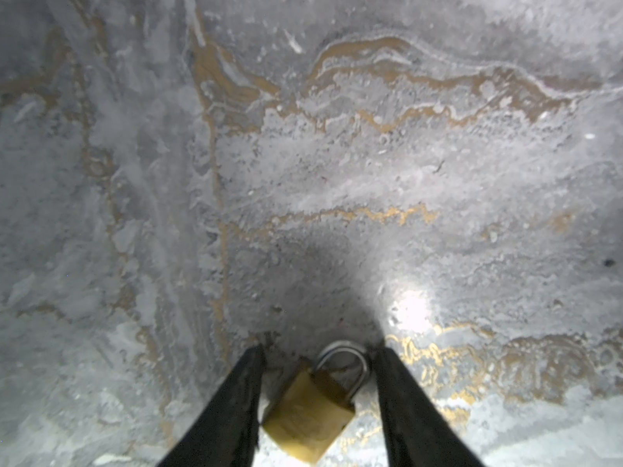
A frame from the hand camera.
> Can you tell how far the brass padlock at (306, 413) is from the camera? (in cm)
Depth: 8.7 centimeters.
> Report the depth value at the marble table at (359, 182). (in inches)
Approximately 3.5 inches.
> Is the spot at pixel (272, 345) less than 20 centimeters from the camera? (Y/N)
Y
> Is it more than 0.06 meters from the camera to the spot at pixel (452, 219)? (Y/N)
Y
